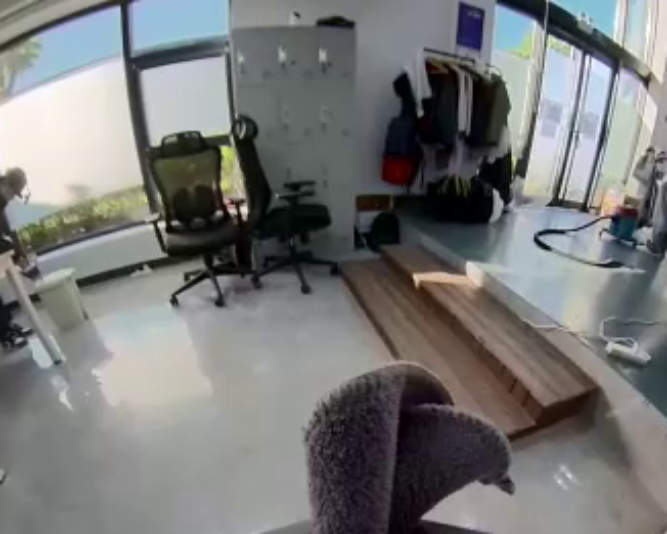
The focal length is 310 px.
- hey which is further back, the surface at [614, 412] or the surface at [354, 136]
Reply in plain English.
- Looks like the surface at [354, 136].
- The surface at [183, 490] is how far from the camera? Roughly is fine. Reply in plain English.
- About 0.9 m from the camera.
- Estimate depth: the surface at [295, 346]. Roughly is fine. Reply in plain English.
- The depth is 1.6 m.
